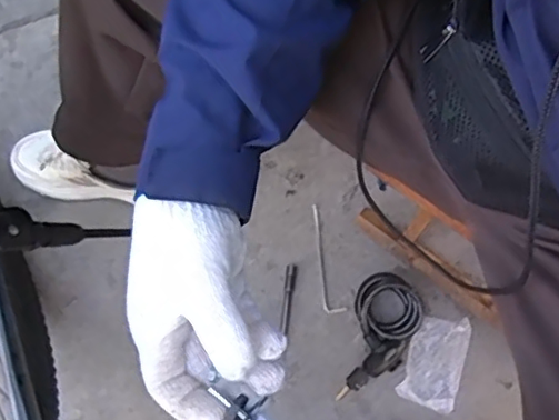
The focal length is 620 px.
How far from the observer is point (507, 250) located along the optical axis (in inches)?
19.35

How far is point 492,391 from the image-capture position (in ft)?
2.800

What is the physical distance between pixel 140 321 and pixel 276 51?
0.201 m

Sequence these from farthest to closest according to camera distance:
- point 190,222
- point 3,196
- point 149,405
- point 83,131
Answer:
point 3,196, point 149,405, point 83,131, point 190,222

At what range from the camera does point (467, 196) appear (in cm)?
47.4

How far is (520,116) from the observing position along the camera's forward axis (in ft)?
1.317

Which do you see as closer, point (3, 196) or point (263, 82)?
point (263, 82)

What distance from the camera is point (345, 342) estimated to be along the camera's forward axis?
88.1cm

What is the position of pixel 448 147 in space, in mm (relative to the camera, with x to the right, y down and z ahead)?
(125, -46, 452)

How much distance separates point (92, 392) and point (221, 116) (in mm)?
613

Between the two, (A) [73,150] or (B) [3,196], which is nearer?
(A) [73,150]

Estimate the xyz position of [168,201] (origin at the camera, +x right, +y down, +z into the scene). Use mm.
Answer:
(-70, -5, 392)

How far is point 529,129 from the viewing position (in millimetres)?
399

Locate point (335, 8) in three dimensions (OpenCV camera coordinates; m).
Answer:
(0.041, -0.147, 0.444)

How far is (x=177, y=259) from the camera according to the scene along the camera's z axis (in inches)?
15.51

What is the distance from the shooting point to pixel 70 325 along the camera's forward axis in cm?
91.3

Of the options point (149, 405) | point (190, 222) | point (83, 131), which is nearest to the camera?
point (190, 222)

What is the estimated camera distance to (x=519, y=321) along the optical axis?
1.558 feet

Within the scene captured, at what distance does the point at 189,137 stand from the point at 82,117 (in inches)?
13.44

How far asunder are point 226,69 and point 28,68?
723 millimetres

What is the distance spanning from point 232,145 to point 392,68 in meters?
0.177

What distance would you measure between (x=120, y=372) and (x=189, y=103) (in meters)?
0.593

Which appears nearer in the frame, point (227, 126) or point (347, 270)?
point (227, 126)
